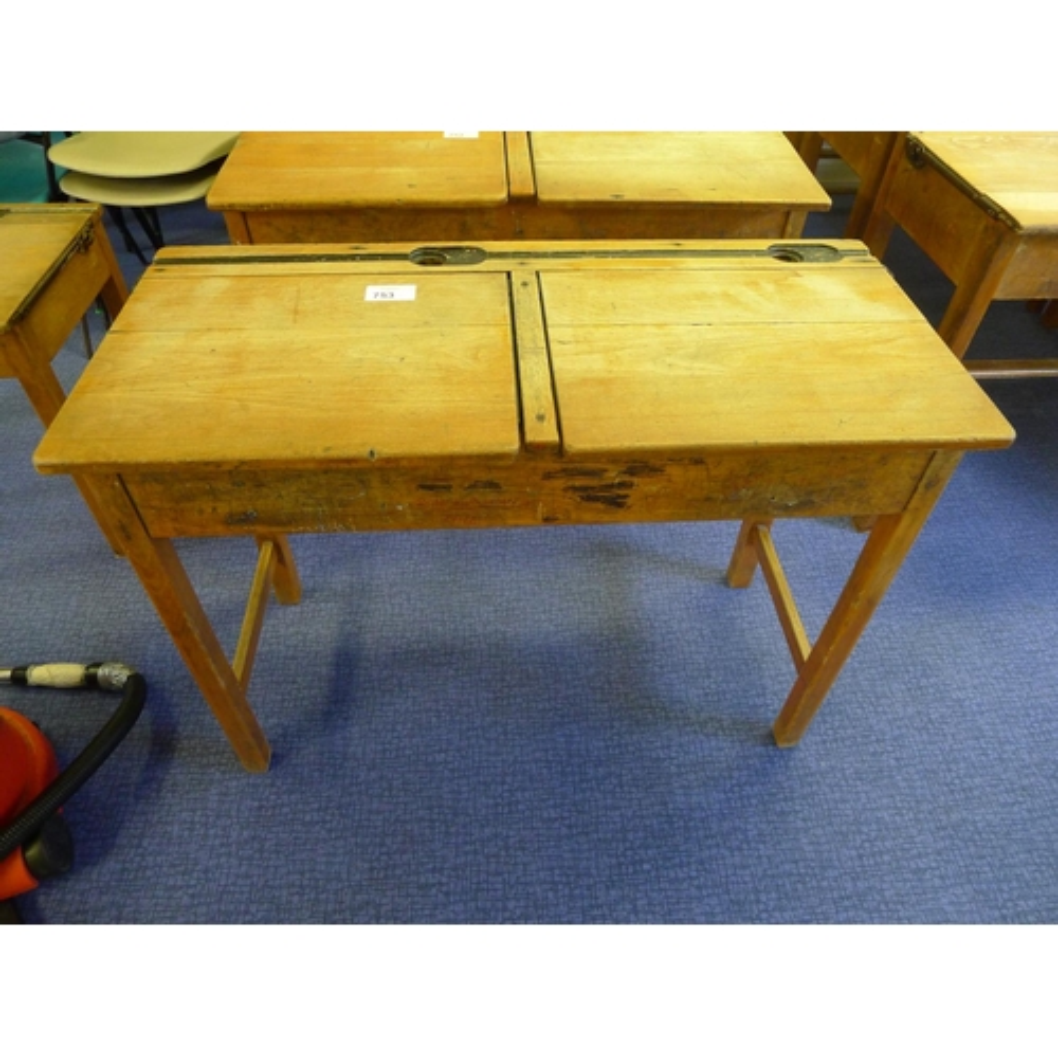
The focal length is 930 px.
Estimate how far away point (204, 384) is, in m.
1.08
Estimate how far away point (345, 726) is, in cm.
155.4
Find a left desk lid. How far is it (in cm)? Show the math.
Location: (362, 172)
Edge pixels: (216, 176), (506, 168)
Span in pixels = sqrt((506 - 216)^2 + (176 - 168)^2) = 290 px
Real span: about 49.0 cm
Distance = focal length * real span / span in pixels = 930 * 49.0 / 290 = 157.1 cm
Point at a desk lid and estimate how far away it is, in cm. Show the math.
Location: (511, 360)
Edge pixels: (87, 369), (942, 352)
Span in pixels = sqrt((942 - 87)^2 + (369 - 352)^2) = 855 px
Real span: about 103.4 cm
Distance = focal length * real span / span in pixels = 930 * 103.4 / 855 = 112.5 cm
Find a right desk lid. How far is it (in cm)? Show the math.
Location: (752, 358)
Edge pixels: (549, 337), (980, 388)
Span in pixels = sqrt((980 - 549)^2 + (388 - 337)^2) = 434 px
Real span: about 52.8 cm
Distance = focal length * real span / span in pixels = 930 * 52.8 / 434 = 113.1 cm
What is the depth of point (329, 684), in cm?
161.5
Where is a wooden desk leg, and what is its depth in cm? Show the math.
Location: (187, 625)
Edge pixels: (106, 479), (265, 769)
Span in pixels = sqrt((265 - 106)^2 + (769 - 479)^2) = 331 px
Real span: about 42.9 cm
Distance = focal length * real span / span in pixels = 930 * 42.9 / 331 = 120.5 cm
